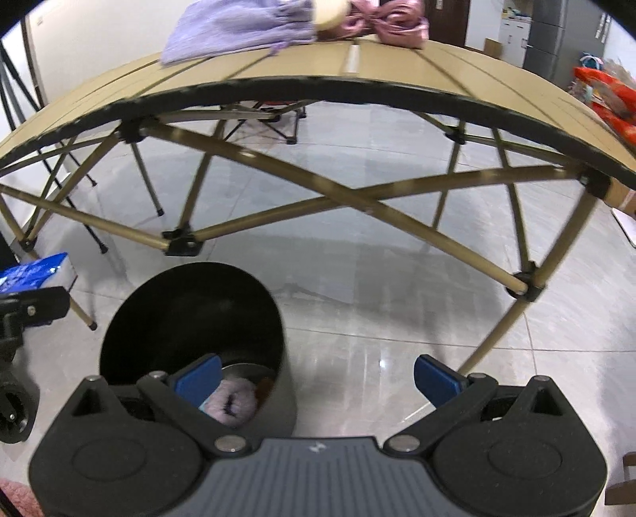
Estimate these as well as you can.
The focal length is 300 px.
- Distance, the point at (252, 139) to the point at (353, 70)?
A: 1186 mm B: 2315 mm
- A
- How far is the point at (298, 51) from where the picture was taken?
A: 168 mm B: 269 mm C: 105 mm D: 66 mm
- A
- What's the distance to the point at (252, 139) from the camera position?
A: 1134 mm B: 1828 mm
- A
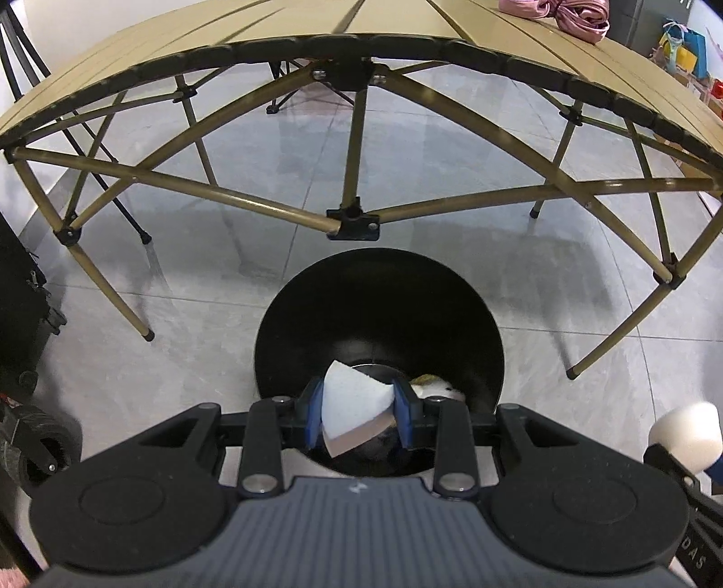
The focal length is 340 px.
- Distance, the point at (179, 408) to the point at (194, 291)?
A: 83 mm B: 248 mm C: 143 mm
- B
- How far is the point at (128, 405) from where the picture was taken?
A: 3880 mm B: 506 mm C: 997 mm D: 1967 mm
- B
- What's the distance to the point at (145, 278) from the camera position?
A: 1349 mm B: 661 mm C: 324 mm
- B
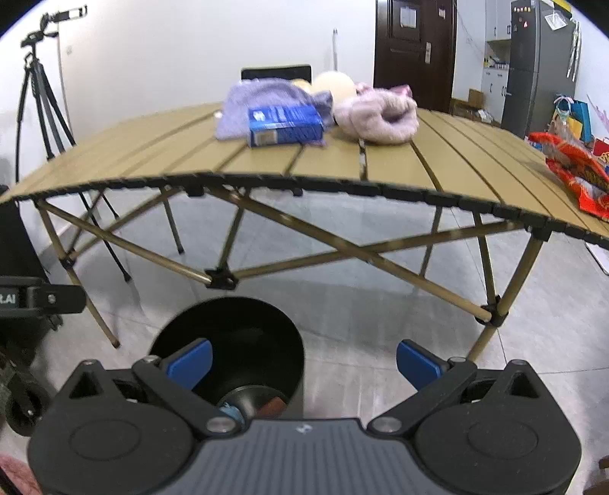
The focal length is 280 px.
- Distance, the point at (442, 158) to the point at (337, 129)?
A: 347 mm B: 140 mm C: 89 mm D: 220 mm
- B
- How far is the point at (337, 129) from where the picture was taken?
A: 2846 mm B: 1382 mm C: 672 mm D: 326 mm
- D
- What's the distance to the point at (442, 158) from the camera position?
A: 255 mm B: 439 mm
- A
